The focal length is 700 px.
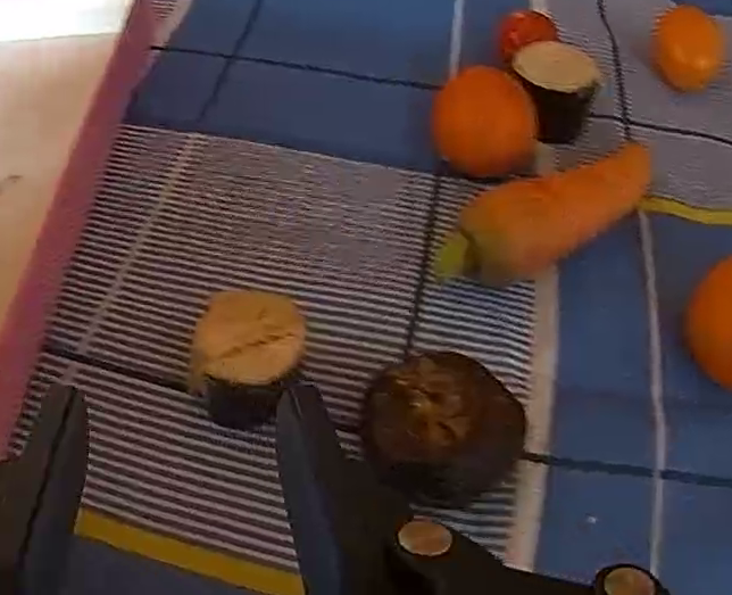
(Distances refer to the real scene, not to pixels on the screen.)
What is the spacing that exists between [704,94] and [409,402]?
0.706 feet

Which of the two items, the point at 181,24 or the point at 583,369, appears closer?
the point at 583,369

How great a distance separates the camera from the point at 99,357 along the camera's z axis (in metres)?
0.192

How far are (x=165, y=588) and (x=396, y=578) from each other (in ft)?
0.326

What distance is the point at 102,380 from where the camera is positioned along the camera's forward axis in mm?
188

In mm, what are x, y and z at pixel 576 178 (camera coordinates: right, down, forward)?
(70, -36, 220)

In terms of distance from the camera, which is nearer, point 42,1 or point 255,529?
point 255,529

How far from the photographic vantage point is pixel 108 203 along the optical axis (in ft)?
0.748

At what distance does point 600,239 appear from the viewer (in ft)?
0.762

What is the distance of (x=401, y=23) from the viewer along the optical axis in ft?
0.971

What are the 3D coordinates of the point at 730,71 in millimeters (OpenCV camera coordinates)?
(183, -99, 294)

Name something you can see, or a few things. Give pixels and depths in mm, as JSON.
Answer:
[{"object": "carrot", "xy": [555, 212], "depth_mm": 207}, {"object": "red tomato", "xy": [526, 33], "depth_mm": 270}]

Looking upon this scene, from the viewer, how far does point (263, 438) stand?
0.183m

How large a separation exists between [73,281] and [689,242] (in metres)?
0.212

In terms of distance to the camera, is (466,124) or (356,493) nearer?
(356,493)

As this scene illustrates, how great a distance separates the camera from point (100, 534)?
0.530ft

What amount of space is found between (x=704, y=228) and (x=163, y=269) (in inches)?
7.59

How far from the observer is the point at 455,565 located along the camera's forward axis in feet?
0.256
